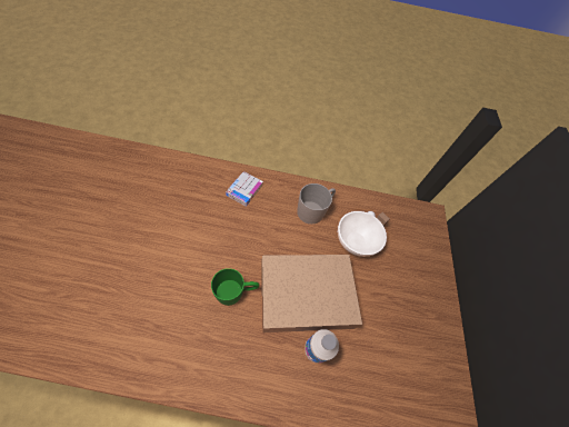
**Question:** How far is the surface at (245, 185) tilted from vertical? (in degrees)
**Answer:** ~90 degrees

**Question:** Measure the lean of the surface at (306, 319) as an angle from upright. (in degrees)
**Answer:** ~90 degrees

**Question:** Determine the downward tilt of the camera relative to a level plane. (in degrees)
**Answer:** ~58 degrees

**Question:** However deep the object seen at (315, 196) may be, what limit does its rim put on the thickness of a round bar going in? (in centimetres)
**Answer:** ~9.3 centimetres

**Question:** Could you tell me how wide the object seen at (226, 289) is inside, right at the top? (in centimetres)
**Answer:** ~7.6 centimetres

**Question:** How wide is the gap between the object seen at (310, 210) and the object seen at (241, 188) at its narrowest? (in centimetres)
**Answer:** ~13.9 centimetres

